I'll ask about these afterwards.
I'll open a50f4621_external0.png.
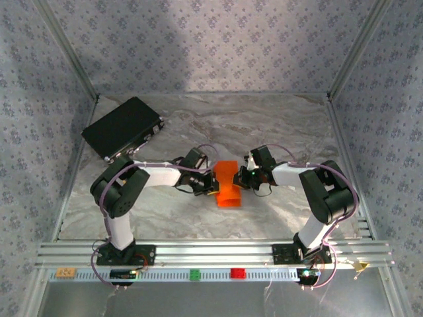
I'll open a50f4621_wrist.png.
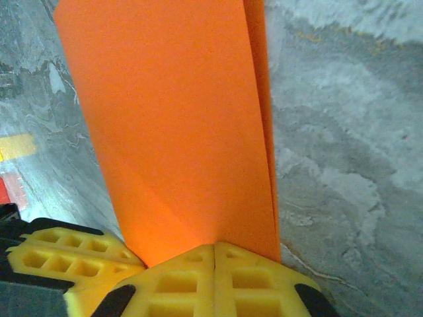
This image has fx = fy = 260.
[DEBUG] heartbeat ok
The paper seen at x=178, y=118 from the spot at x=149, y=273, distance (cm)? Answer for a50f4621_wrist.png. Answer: It's about 4.8 centimetres.
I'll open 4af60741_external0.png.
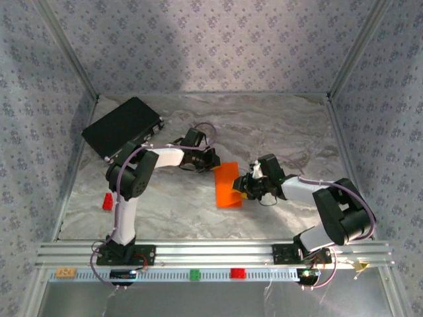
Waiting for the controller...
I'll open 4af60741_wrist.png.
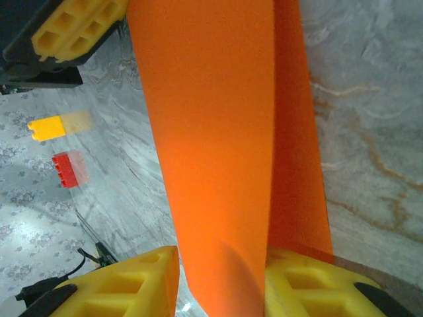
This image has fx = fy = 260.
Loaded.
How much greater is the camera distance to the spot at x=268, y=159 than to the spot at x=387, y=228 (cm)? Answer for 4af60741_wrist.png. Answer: Close to 2.2 centimetres.
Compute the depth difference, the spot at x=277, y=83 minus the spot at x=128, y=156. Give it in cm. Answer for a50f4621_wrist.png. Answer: Looks like -5.6 centimetres.
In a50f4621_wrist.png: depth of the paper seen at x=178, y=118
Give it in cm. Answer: Estimated at 8.7 centimetres.
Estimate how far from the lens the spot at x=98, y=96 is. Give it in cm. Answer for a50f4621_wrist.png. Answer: Somewhere near 12.0 centimetres.
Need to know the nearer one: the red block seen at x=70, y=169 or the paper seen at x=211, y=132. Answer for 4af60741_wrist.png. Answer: The paper sits closer.
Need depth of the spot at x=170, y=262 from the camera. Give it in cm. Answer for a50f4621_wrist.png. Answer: Close to 7.6 centimetres.
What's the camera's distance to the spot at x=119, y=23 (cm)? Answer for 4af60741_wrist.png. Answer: Depth: 14.2 centimetres.
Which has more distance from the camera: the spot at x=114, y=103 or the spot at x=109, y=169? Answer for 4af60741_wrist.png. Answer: The spot at x=109, y=169 is the farther one.
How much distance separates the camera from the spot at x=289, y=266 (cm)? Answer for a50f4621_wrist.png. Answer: Roughly 7.5 centimetres from the viewpoint.
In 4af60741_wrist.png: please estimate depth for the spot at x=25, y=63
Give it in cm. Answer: Roughly 11.3 centimetres from the viewpoint.
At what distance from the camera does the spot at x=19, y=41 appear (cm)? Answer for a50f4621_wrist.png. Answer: Its depth is about 17.7 centimetres.
